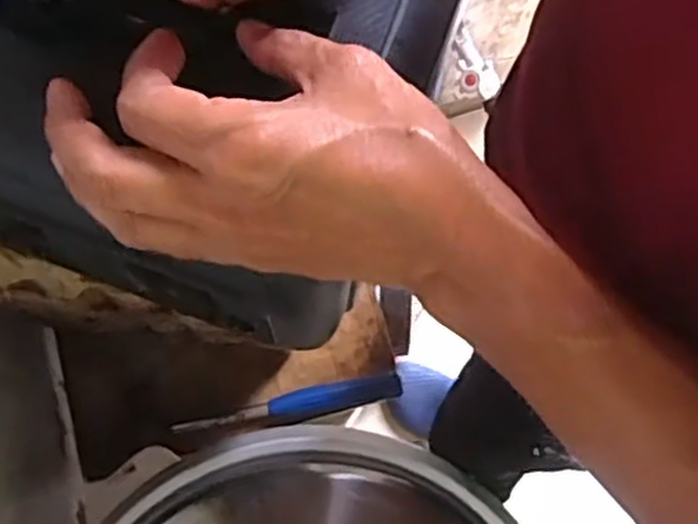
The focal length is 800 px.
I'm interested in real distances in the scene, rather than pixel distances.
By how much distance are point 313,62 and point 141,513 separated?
449 mm

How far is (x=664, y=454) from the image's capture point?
26.9cm

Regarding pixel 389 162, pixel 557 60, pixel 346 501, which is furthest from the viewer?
pixel 346 501

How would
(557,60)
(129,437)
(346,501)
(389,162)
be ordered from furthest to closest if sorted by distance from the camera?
1. (129,437)
2. (346,501)
3. (557,60)
4. (389,162)

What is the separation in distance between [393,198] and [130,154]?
9.4 cm

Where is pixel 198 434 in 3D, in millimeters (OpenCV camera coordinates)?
(-161, 185, 855)

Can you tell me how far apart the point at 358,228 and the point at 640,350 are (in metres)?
0.10

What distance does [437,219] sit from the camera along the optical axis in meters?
0.28

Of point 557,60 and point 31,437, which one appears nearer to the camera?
point 557,60

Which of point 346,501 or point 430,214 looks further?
point 346,501

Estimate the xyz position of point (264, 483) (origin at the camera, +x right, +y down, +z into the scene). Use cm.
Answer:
(-6.6, 17.3, 62.7)

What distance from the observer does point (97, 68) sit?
341mm

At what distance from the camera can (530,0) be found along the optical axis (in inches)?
45.27

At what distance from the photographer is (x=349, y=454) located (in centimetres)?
64.0

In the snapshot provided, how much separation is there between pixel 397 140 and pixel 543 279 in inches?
2.73

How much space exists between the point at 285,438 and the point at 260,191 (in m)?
0.42

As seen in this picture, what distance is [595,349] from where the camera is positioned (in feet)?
0.90

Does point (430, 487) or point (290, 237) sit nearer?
point (290, 237)

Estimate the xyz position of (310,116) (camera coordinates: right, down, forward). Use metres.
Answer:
(-0.013, -0.049, 0.271)

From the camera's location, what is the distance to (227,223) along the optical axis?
280 mm

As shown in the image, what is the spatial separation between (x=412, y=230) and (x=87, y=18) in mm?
175

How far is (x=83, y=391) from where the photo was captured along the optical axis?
85.9cm

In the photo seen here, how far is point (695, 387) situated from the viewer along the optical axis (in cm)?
27.4
